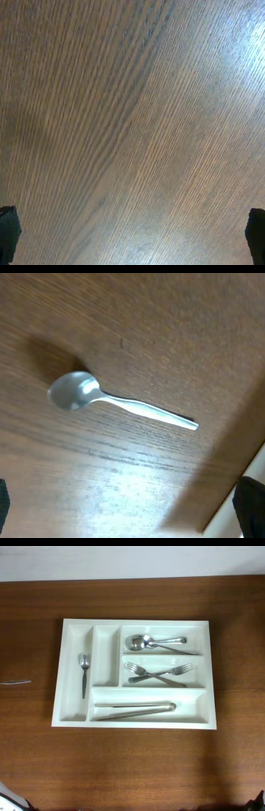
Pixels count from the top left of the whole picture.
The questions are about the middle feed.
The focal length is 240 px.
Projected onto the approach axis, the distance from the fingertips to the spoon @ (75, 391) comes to 74 mm.
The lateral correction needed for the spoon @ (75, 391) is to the left.
